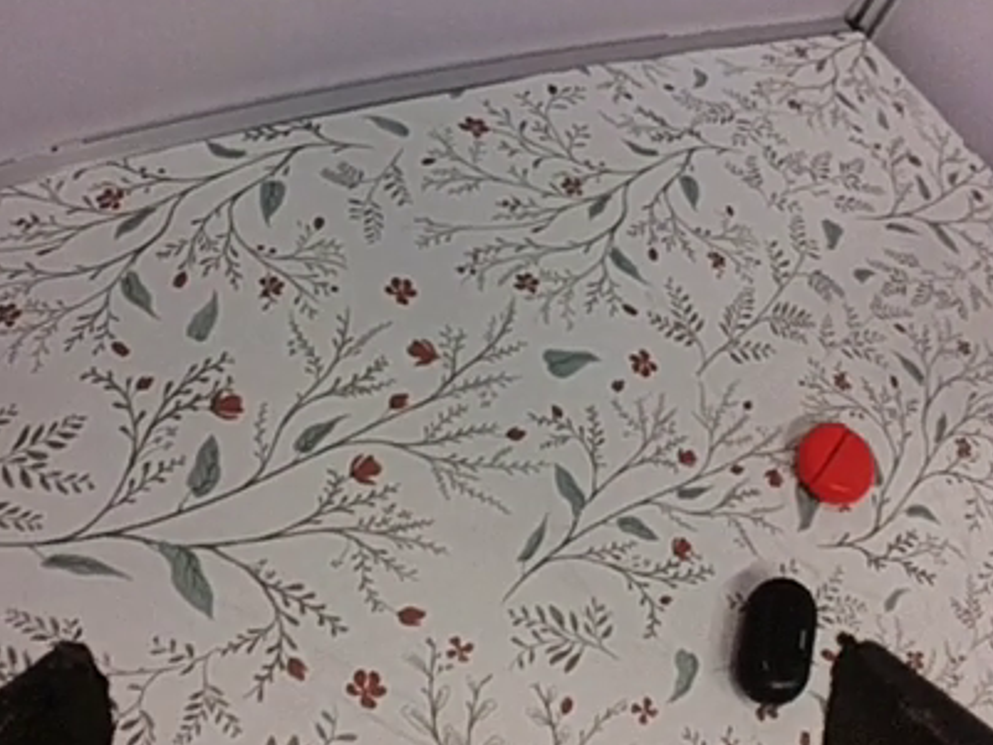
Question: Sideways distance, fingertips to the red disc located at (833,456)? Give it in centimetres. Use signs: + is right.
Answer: +20.5

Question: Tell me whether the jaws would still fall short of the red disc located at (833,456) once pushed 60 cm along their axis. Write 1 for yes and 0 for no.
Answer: 0

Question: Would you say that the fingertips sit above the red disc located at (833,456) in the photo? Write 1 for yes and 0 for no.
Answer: 0

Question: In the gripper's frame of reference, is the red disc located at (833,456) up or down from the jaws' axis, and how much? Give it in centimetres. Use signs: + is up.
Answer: -19.3

